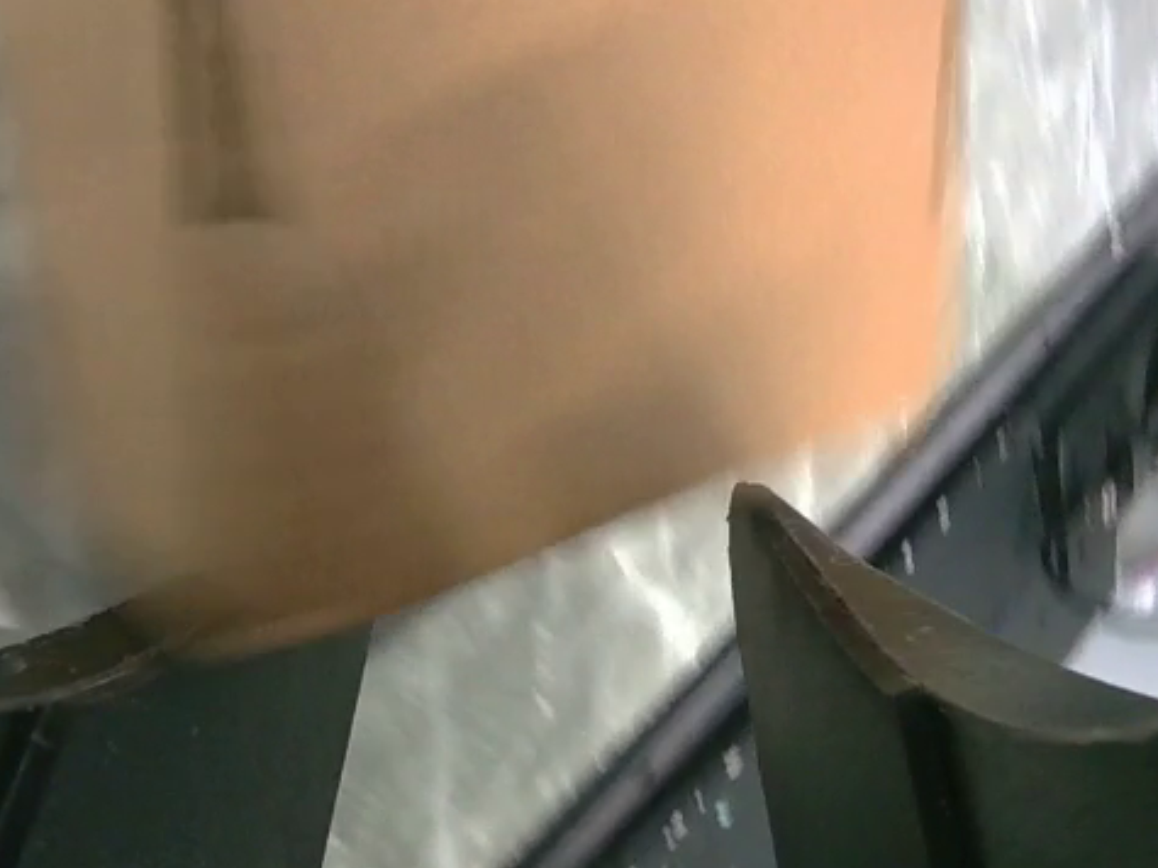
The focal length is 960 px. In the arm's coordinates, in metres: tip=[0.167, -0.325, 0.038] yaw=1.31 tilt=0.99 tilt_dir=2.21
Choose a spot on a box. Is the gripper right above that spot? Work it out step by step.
Box: at (479, 149)
Where the gripper would land: (478, 475)
Error right in the picture ~ -0.002 m
Error up in the picture ~ 0.054 m
Picture right, in the arm's axes = (cos(yaw), sin(yaw)) = (cos(1.31), sin(1.31)) = (0.258, 0.966)
Picture up, in the arm's axes = (-sin(yaw), cos(yaw)) = (-0.966, 0.258)
Move = error right * picture right + error up * picture up = -0.002 * (0.258, 0.966) + 0.054 * (-0.966, 0.258) = (-0.053, 0.012) m
Target = tip + move = (0.167, -0.325) + (-0.053, 0.012) = (0.114, -0.313) m
Distance to move = sqrt((-0.053)**2 + 0.012**2) = 0.054 m
Lined up (within 0.02 m)? 0.054 >= 0.02, so no
